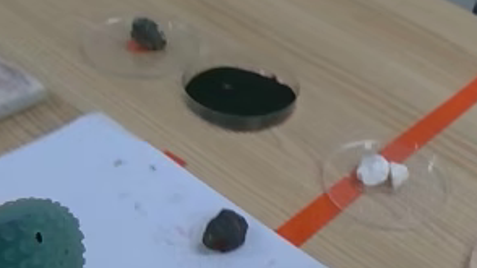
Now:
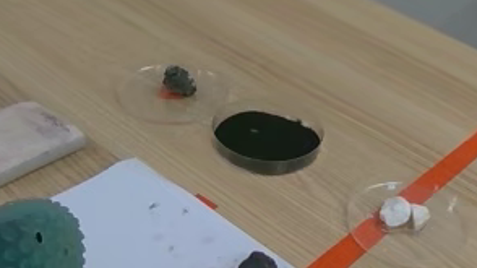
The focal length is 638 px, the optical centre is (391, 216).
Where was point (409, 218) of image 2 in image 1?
[387, 177]
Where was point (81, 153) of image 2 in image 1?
[43, 107]
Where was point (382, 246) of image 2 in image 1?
[358, 205]
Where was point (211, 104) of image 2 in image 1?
[182, 59]
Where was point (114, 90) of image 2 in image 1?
[79, 42]
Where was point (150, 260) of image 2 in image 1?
[114, 218]
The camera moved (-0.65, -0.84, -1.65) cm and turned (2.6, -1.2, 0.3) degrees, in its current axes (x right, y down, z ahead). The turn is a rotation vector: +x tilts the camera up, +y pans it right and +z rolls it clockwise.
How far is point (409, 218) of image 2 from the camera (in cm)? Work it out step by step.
Same point in image 1: (387, 177)
Lens distortion: small
With the camera's turn undone = (387, 177) rotated by (-2.6, 1.2, -0.3) degrees = (400, 206)
Shift in y = 206 - 218 = -12 px
Pixels from centre = 206 - 216 = -10 px
Depth = (focal length · move down - pixels from centre · move ahead) / shift = (638 · (-0.84) - (-10) · (-1.65)) / (-12) = (-535.92 - 16.5) / (-12) = -552.42 / (-12) = 46.0 cm
